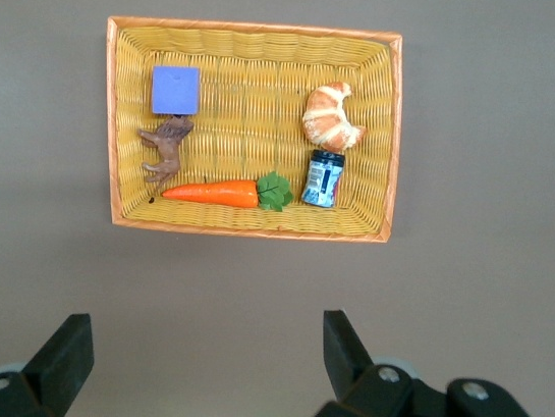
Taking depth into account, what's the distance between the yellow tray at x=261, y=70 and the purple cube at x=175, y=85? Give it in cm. About 13.2 cm.
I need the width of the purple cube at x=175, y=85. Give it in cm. The purple cube at x=175, y=85: about 6.0 cm.
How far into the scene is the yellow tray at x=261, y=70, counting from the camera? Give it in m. Approximately 0.571 m.
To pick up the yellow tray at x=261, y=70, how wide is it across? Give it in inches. I'd say 15.3 in.
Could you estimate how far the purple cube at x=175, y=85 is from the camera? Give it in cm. 51.7 cm from the camera.
